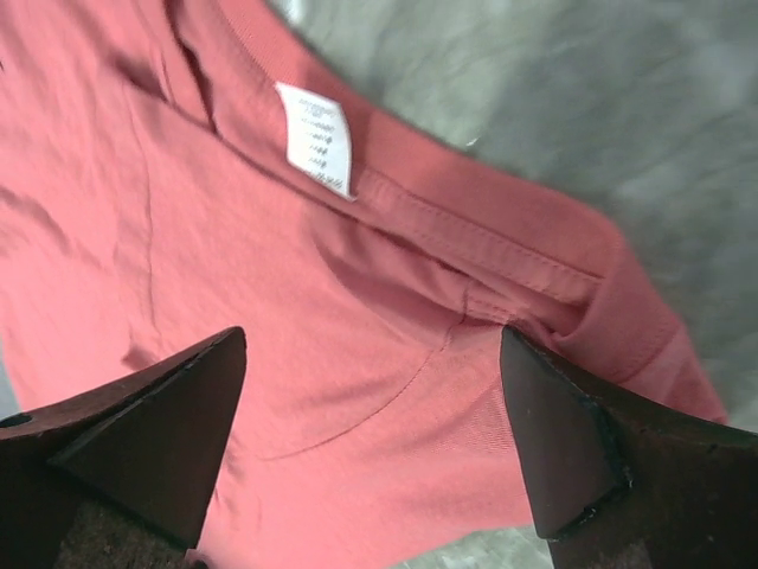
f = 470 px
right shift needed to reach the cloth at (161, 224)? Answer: no
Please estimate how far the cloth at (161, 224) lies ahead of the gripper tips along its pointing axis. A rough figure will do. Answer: 8 centimetres
